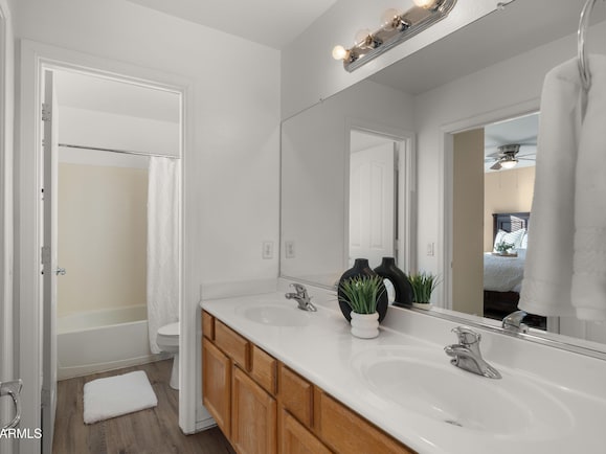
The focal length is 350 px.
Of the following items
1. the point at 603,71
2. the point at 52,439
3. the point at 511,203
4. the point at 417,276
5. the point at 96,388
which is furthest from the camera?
the point at 96,388

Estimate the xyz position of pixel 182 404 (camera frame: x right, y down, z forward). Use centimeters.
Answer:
(-70, 103, 201)

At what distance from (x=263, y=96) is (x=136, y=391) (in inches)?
88.4

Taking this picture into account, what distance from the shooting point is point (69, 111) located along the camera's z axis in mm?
3176

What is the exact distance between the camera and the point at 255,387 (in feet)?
4.57

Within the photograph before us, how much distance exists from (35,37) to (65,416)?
216 cm

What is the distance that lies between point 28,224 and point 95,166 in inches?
81.0

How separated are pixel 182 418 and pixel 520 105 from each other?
87.9 inches

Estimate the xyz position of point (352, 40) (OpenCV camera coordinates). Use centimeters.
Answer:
(25, -96, 177)

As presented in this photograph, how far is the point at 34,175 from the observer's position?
1595 mm

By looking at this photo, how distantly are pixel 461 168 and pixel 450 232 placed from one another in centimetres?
24

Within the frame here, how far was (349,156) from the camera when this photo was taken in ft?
5.94

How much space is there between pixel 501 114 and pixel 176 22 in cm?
178

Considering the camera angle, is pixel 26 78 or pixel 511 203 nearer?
pixel 511 203

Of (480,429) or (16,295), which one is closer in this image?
(480,429)

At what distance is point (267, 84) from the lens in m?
2.27

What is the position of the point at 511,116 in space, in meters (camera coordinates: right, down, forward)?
(0.66, -0.35, 1.11)

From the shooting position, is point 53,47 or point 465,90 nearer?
point 465,90

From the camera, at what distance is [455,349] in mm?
1064

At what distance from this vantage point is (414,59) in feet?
4.72

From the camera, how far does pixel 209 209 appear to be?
205cm

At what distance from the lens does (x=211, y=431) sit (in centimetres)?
204

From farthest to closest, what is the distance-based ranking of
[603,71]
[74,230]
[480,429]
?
[74,230], [480,429], [603,71]
